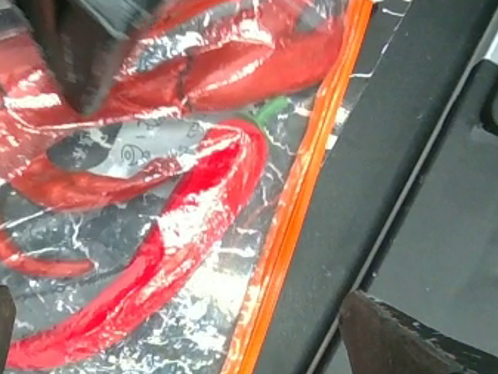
**Question:** From the gripper, is the orange zip strip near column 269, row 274 toward the left or right edge of the image?
a) right
b) left
**Answer:** a

**Question:** Need to move the gripper away from the red chili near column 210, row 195 — which way sideways should it go?
a) left
b) right
**Answer:** a

**Question:** Should the red chili go down or up in the frame in order to reach the orange zip strip?
a) down
b) up
**Answer:** a

